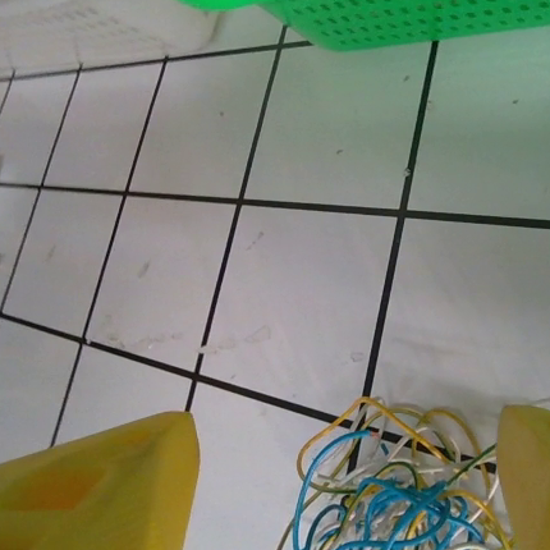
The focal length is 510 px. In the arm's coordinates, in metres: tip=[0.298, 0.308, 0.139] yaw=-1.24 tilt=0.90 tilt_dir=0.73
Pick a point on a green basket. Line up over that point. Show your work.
Green basket: at (366, 0)
Spot straight below the gripper: (488, 430)
Gap right in the image ≈ -0.017 m
Gap up in the image ≈ 0.170 m
Image right, in the arm's axes = (cos(yaw), sin(yaw)) = (cos(-1.24), sin(-1.24)) = (0.325, -0.946)
Image up, in the arm's axes = (-sin(yaw), cos(yaw)) = (0.946, 0.325)
Move = gap right × image right + gap up × image up = -0.017 × (0.325, -0.946) + 0.170 × (0.946, 0.325) = (0.155, 0.071) m
New position = tip + move = (0.298, 0.308) + (0.155, 0.071) = (0.453, 0.379) m
Length of the move = √(0.155² + 0.071²) = 0.170 m
Already lined up (within 0.02 m)? 0.170 ≥ 0.02, so no
